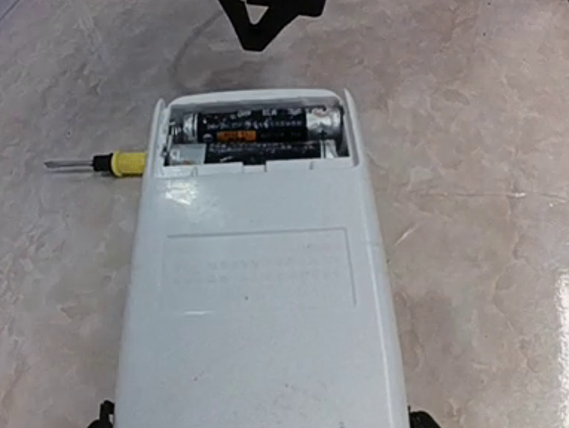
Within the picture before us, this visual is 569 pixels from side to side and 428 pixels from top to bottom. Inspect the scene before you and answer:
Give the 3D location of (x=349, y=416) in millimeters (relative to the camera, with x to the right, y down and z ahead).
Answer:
(11, 34, 85)

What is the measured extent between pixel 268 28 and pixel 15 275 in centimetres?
24.7

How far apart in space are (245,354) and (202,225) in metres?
0.031

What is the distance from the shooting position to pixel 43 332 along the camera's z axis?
30.6cm

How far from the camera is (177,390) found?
0.088 metres

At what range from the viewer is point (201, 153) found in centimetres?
12.6

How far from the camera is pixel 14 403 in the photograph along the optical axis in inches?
10.92

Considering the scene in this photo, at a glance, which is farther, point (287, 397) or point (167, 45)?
point (167, 45)

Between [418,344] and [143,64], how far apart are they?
354 millimetres

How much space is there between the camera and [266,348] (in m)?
0.092

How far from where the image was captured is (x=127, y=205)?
359mm

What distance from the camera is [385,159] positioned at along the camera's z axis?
0.342 meters

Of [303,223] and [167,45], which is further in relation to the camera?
[167,45]

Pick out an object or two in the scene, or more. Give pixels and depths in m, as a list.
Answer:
- remote control (257,332): 0.094 m
- marbled worktop (488,124): 0.344 m
- yellow-handled screwdriver (113,162): 0.366 m
- batteries (257,133): 0.132 m

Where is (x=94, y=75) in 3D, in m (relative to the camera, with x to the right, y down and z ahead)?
(-0.184, -0.134, 0.475)

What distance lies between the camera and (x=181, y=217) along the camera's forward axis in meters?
0.111

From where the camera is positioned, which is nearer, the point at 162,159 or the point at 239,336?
the point at 239,336

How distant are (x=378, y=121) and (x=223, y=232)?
277mm
